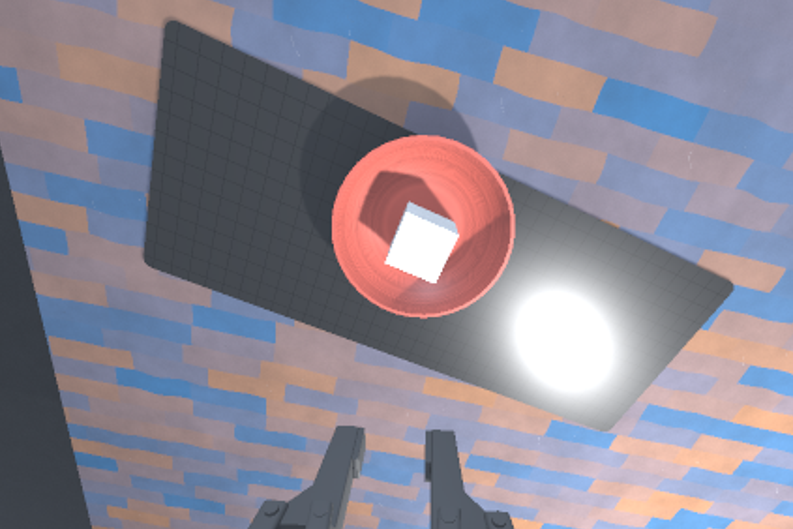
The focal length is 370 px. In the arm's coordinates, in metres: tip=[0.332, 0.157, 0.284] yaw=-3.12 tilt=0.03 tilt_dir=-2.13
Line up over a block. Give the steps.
Block: at (422, 242)
Going straight down, the gripper lands at: (411, 258)
Error right in the picture: about 0.010 m
Error up in the picture: about 0.029 m
Picture right, in the arm's axes = (cos(yaw), sin(yaw)) = (cos(-3.12), sin(-3.12)) = (-1.000, -0.022)
Picture up, in the arm's axes = (-sin(yaw), cos(yaw)) = (0.022, -1.000)
Move = error right * picture right + error up * picture up = 0.010 * (-1.000, -0.022) + 0.029 * (0.022, -1.000) = (-0.009, -0.029) m
Target = tip + move = (0.332, 0.157) + (-0.009, -0.029) = (0.323, 0.128) m
Distance to move = sqrt((-0.009)^2 + (-0.029)^2) = 0.030 m
Lined up already (within 0.02 m)? 0.030 >= 0.02, so no
